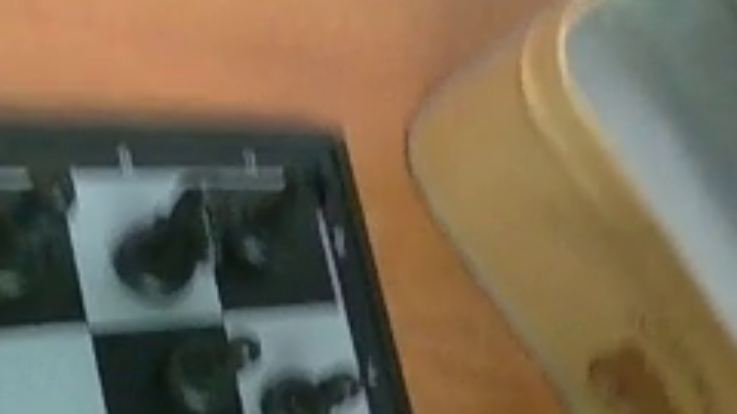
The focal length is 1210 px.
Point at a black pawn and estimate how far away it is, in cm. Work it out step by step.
Location: (299, 406)
Edge pixels: (262, 408), (344, 403)
Size in the image = sqrt((344 - 262)^2 + (408 - 403)^2) = 82 px
Physical size ≈ 1.8 cm
Depth = focal length * physical size / size in the image = 1210 * 1.8 / 82 = 26.6 cm
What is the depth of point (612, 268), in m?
0.29
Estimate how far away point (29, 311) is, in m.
0.23
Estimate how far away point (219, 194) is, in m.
0.27
